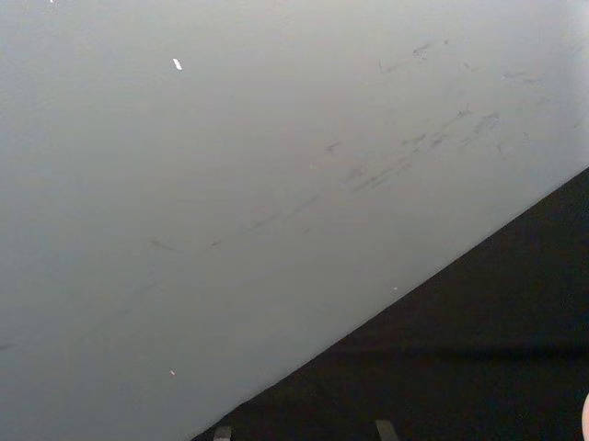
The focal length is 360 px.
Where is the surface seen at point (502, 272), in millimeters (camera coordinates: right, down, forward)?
(257, 72, 449)

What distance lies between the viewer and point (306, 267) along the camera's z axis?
43.7 cm

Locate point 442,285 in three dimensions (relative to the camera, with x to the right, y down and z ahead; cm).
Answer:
(19.3, 9.3, 47.6)

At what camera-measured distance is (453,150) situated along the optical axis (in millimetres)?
477

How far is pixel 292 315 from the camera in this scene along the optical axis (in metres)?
0.443

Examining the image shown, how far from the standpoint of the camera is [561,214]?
1.656ft

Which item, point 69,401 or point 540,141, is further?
point 540,141

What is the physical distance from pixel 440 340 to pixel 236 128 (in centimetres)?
31.3

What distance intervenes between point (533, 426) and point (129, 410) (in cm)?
39.7

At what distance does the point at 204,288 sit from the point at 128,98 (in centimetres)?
20.9

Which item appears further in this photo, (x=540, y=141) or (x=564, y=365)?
(x=540, y=141)

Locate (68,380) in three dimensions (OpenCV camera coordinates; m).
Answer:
(-0.240, 0.176, 0.379)

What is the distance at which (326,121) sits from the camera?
16.10 inches

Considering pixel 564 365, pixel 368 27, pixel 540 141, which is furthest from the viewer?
pixel 540 141

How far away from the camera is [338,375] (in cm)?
40.9

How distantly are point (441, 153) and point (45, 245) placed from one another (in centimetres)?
46.1

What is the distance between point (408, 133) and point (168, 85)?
281mm

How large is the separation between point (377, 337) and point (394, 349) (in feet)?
0.109

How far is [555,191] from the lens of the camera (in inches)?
22.30

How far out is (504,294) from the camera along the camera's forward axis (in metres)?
0.410

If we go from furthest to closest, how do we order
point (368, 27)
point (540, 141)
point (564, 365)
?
point (540, 141) > point (368, 27) > point (564, 365)

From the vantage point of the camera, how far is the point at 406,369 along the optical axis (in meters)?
0.373
